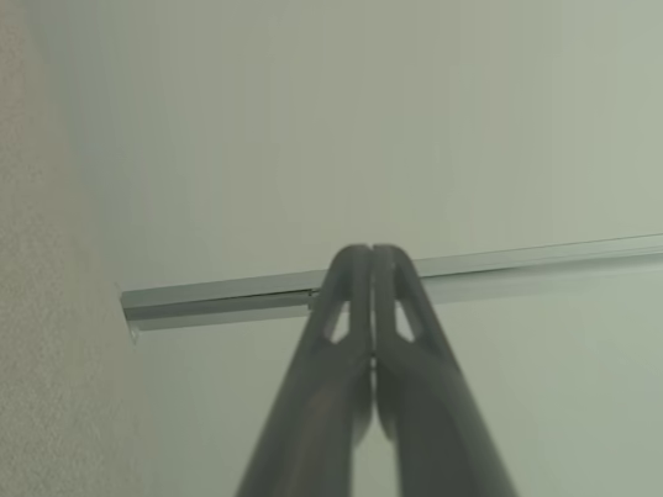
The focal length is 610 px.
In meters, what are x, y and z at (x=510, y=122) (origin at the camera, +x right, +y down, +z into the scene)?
(0.211, -0.149, 0.687)

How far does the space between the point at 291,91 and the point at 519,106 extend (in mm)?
260

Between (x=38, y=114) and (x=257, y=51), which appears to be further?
(x=257, y=51)

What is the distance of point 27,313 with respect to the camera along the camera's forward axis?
31.5 centimetres

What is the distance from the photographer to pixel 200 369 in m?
0.860

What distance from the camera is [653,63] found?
25.67 inches

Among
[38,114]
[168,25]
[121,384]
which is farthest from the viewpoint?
[168,25]

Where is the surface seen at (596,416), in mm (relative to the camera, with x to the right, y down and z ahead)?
(402, 253, 894)

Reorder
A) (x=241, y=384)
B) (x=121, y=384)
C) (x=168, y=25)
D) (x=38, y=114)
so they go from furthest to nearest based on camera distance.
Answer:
(x=241, y=384)
(x=168, y=25)
(x=121, y=384)
(x=38, y=114)

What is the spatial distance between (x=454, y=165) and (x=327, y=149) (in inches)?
6.05

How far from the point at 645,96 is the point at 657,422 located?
0.523 metres

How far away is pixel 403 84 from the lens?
664 millimetres

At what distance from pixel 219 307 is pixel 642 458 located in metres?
0.704

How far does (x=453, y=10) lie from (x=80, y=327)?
18.95 inches

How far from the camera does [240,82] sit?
0.655m

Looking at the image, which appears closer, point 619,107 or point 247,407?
point 619,107

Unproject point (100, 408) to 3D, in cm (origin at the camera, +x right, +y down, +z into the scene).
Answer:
(-14.1, 9.8, 38.8)

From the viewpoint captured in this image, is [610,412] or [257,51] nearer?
[257,51]

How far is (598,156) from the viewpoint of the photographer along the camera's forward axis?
708mm

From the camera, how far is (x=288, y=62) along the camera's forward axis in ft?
2.124

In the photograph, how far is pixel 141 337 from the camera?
83.0 centimetres

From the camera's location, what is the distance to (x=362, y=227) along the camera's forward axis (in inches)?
29.53

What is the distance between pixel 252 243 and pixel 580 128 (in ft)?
1.380
